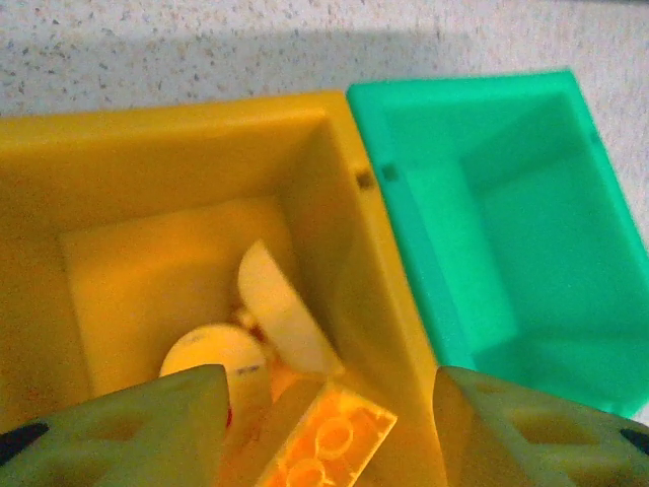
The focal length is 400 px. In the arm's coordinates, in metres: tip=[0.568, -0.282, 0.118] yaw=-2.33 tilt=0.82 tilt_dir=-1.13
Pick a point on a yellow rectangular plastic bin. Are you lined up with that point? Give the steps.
Yellow rectangular plastic bin: pixel (153, 152)
Spot straight below the gripper: (271, 375)
Offset right in the picture ≈ -0.048 m
Offset up in the picture ≈ 0.066 m
Picture right, in the arm's axes = (cos(yaw), sin(yaw)) = (cos(-2.33), sin(-2.33)) = (-0.688, -0.725)
Picture up, in the arm's axes = (-sin(yaw), cos(yaw)) = (0.725, -0.688)
Move = offset right × picture right + offset up × picture up = -0.048 × (-0.688, -0.725) + 0.066 × (0.725, -0.688) = (0.081, -0.011) m
Goal = tip + move = (0.568, -0.282) + (0.081, -0.011) = (0.649, -0.293) m
Distance to move = √(0.081² + (-0.011)²) = 0.082 m
Lined up (within 0.02 m)? 0.082 ≥ 0.02, so no
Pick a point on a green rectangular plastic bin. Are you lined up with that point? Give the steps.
Green rectangular plastic bin: pixel (507, 203)
Spot straight below the gripper: (271, 375)
Offset right in the picture ≈ 0.132 m
Offset up in the picture ≈ 0.091 m
Picture right, in the arm's axes = (cos(yaw), sin(yaw)) = (cos(-2.33), sin(-2.33)) = (-0.688, -0.725)
Picture up, in the arm's axes = (-sin(yaw), cos(yaw)) = (0.725, -0.688)
Move = offset right × picture right + offset up × picture up = 0.132 × (-0.688, -0.725) + 0.091 × (0.725, -0.688) = (-0.025, -0.158) m
Goal = tip + move = (0.568, -0.282) + (-0.025, -0.158) = (0.543, -0.440) m
Distance to move = √((-0.025)² + (-0.158)²) = 0.160 m
Lined up (within 0.02 m)? 0.160 ≥ 0.02, so no
